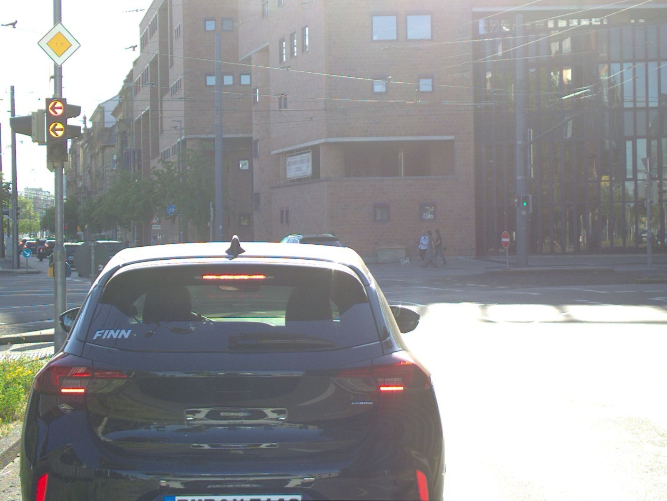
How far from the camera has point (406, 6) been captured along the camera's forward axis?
245ft

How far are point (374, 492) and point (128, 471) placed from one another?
0.92 metres

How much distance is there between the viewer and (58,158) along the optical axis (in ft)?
58.3

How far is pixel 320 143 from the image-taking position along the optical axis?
7822 centimetres

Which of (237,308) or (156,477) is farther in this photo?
(237,308)

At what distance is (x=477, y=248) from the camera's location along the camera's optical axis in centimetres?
7466

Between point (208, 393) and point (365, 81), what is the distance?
6995cm

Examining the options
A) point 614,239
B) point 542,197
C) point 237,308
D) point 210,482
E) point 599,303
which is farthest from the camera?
point 614,239

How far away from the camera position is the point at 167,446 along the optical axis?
209 inches

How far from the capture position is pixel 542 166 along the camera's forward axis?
66534mm

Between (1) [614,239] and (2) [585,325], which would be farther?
(1) [614,239]

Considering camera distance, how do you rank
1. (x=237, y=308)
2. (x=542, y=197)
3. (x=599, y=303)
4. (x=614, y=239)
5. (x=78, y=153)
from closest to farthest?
(x=237, y=308) → (x=78, y=153) → (x=599, y=303) → (x=542, y=197) → (x=614, y=239)

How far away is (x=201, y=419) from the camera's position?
205 inches

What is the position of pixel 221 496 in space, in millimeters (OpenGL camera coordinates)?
(-400, -874, -5108)

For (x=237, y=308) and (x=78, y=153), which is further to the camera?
(x=78, y=153)

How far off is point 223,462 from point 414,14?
2780 inches

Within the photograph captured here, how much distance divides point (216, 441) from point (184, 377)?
26 centimetres

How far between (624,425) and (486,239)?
2504 inches

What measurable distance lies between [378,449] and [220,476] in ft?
1.98

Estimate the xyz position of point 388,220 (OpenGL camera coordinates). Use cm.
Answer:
(287, 154, -7475)

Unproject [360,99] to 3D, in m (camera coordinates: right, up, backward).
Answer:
(1.43, 7.80, -74.65)

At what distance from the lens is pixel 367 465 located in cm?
531

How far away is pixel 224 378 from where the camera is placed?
5.25 metres
